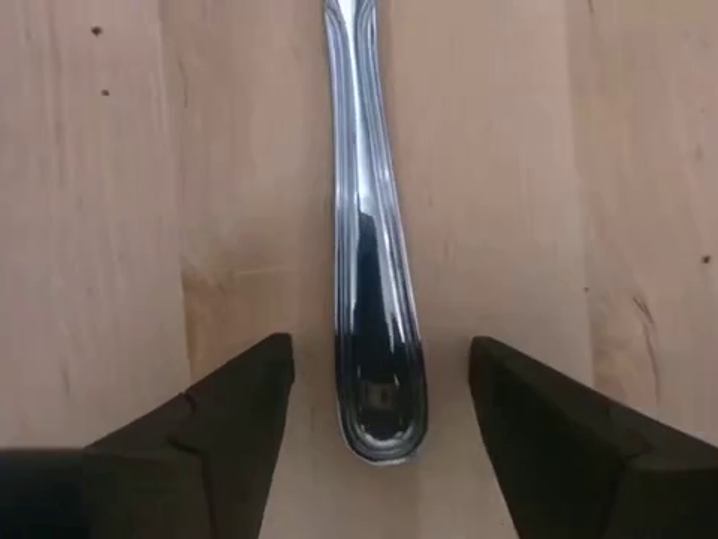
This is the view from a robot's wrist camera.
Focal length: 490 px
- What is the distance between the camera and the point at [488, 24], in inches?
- 4.2in
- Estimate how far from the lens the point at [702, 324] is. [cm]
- 11.1cm
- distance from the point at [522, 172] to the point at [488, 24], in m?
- 0.034m
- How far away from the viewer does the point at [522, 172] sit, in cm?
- 10.8cm
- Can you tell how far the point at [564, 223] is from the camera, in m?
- 0.109m
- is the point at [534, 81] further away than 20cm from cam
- no
